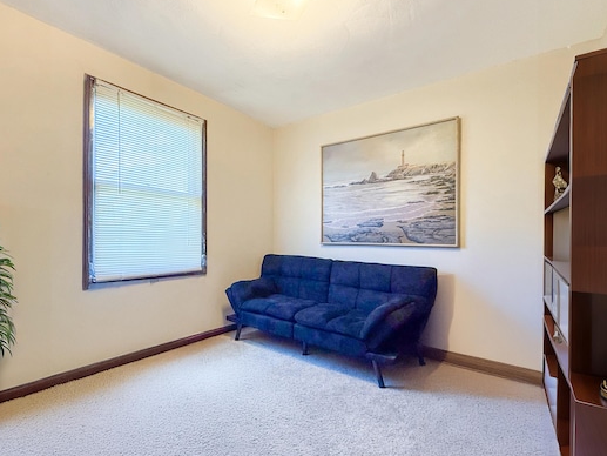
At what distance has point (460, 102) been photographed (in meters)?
3.00

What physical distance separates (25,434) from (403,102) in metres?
3.93

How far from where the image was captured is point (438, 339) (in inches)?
118

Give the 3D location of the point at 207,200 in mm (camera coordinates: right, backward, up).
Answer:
(-1079, -3482, 294)

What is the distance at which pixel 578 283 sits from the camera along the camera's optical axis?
1.11 m

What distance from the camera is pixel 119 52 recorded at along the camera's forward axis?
2685 mm

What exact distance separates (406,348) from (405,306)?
16.0 inches

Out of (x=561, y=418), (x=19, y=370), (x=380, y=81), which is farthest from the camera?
(x=380, y=81)

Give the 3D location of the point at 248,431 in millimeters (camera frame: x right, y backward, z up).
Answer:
(-329, -1779, -1211)

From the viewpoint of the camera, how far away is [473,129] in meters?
2.92

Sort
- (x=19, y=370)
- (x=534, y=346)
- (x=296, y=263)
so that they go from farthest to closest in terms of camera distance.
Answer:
(x=296, y=263), (x=534, y=346), (x=19, y=370)

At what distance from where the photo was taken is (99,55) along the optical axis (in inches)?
103

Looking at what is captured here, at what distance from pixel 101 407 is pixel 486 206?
11.0ft

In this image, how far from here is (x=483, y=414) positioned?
2.03 meters

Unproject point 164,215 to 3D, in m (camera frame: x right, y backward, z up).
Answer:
(-1.38, -3.08, 0.11)

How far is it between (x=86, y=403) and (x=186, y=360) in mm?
886

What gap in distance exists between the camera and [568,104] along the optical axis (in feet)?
4.44

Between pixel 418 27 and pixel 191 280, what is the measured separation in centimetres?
298

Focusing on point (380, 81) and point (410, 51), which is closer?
point (410, 51)

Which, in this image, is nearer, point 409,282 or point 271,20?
point 271,20

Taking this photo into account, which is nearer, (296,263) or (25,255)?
(25,255)

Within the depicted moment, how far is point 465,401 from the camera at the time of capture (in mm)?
2192

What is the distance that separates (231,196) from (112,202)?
4.50ft
